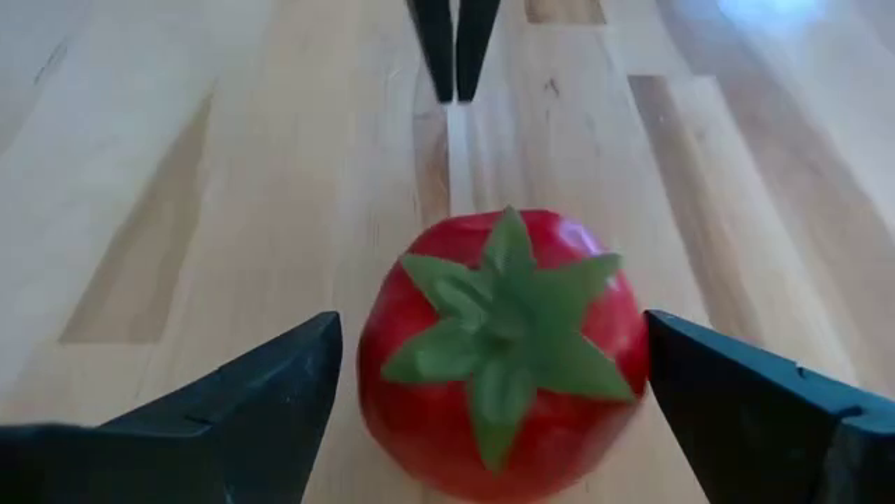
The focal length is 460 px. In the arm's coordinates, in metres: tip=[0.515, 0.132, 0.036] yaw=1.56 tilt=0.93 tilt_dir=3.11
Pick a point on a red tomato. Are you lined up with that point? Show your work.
Red tomato: at (414, 413)
Spot straight below the gripper: (499, 331)
Offset right in the picture ≈ -0.019 m
Offset up in the picture ≈ -0.022 m
Picture right, in the arm's axes = (cos(yaw), sin(yaw)) = (cos(1.56), sin(1.56)) = (0.011, 1.000)
Picture up, in the arm's axes = (-sin(yaw), cos(yaw)) = (-1.000, 0.011)
Move = offset right · picture right + offset up · picture up = -0.019 · (0.011, 1.000) + (-0.022) · (-1.000, 0.011) = (0.022, -0.019) m
Target = tip + move = (0.515, 0.132) + (0.022, -0.019) = (0.537, 0.113) m
Distance to move = √(0.022² + (-0.019)²) = 0.029 m
Lined up (within 0.02 m)? 0.029 ≥ 0.02, so no
